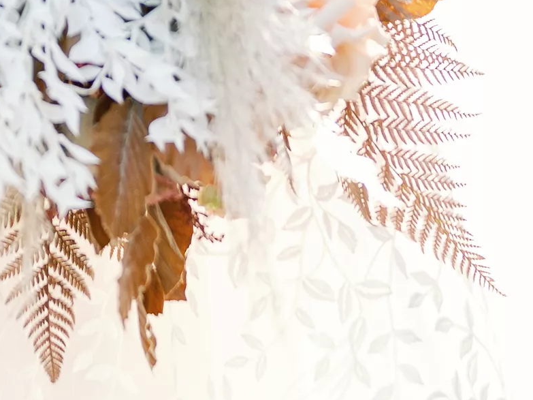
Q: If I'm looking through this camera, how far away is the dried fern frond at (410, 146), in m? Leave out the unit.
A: 1.175
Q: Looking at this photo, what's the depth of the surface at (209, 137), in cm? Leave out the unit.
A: 110.5
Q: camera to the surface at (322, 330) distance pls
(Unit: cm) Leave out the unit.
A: 128.4
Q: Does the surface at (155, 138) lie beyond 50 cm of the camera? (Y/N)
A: Y
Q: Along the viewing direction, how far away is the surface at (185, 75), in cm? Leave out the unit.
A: 110.7
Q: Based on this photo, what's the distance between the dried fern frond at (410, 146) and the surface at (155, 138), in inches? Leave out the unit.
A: 5.1
